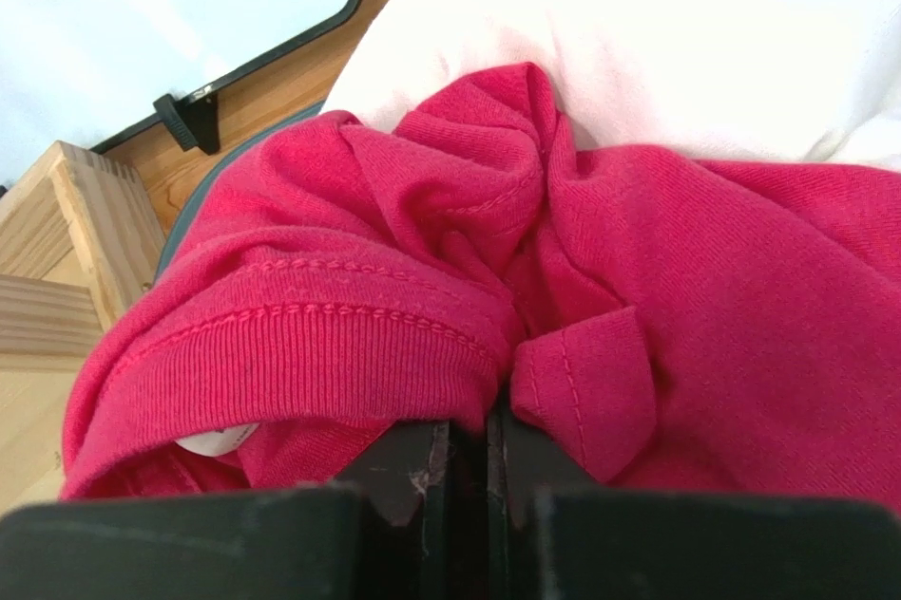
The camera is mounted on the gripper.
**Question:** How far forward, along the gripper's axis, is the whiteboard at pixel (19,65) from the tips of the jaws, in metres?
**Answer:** About 0.265 m along the axis.

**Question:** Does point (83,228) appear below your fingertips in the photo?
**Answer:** No.

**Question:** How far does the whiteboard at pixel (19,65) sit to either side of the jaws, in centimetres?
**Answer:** 27.2 cm to the left, roughly.

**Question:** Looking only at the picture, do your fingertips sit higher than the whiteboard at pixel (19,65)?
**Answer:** No.

